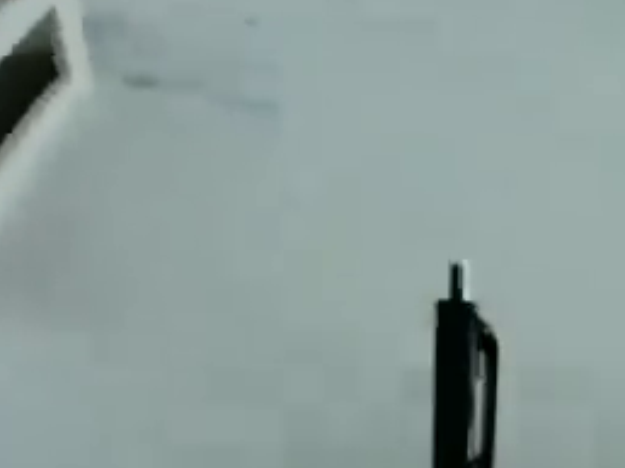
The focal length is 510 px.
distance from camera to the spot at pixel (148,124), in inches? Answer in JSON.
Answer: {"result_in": 9.7}
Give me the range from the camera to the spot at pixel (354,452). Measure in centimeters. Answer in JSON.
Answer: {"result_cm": 16.7}
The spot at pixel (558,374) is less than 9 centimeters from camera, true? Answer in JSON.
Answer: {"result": false}
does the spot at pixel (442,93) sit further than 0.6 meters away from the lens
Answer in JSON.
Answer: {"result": false}
